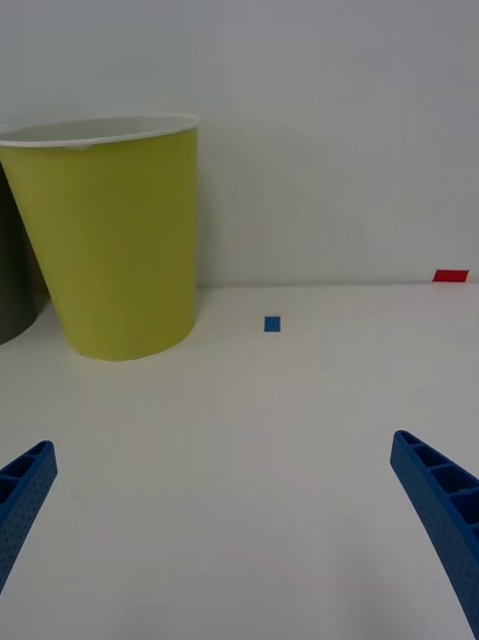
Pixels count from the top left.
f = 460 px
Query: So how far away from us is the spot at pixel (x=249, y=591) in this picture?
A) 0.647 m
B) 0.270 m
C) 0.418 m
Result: B
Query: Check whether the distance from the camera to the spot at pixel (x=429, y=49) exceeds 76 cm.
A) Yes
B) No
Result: B
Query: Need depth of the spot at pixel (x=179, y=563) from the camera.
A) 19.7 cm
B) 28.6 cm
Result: B
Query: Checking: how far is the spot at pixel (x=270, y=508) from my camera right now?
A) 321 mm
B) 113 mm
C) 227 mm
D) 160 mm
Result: A
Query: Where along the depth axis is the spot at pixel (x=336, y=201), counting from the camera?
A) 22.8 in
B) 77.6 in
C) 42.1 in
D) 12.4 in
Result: A
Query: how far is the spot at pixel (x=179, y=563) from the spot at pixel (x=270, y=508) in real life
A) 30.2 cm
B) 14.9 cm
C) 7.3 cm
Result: C
